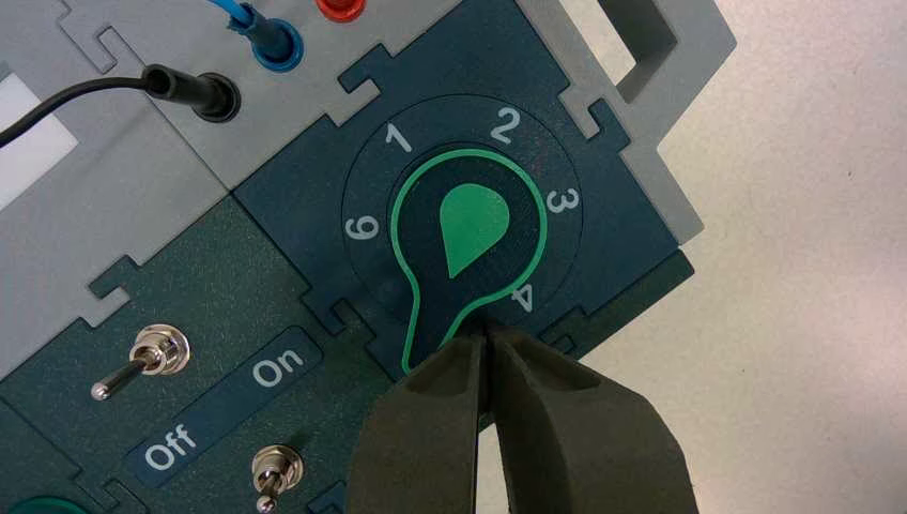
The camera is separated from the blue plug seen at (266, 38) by 114 mm.
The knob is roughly 19 mm across.
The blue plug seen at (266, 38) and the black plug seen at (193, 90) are 22 mm apart.
